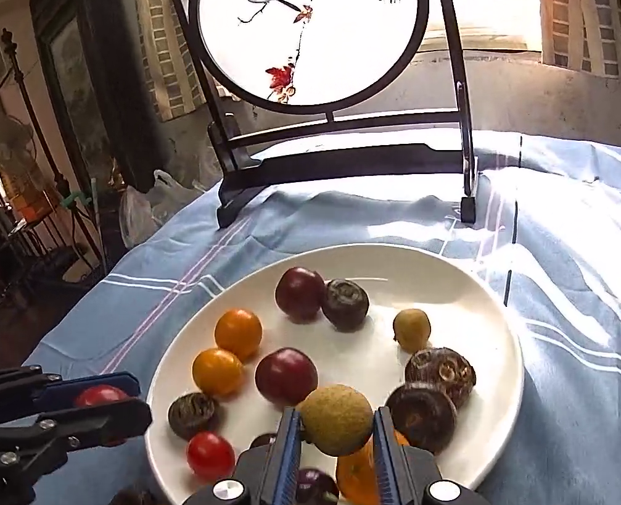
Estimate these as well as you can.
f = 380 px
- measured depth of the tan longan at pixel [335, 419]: 11.3 centimeters
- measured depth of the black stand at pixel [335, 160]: 51.2 centimeters
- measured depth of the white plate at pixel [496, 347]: 21.4 centimeters
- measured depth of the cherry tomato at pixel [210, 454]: 19.7 centimeters
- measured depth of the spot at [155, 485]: 21.2 centimeters
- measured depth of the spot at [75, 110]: 150.6 centimeters
